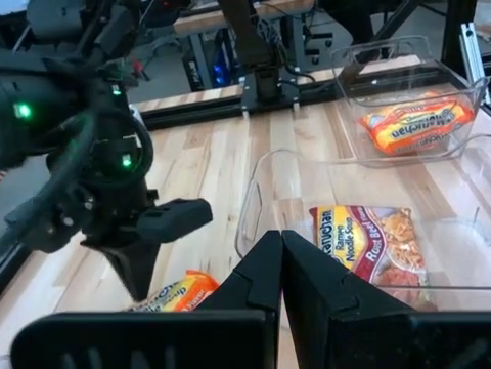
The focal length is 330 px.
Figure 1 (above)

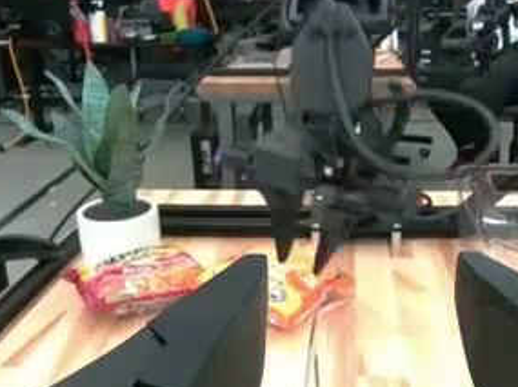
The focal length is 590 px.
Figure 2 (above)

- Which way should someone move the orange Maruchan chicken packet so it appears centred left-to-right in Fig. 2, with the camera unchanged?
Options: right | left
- right
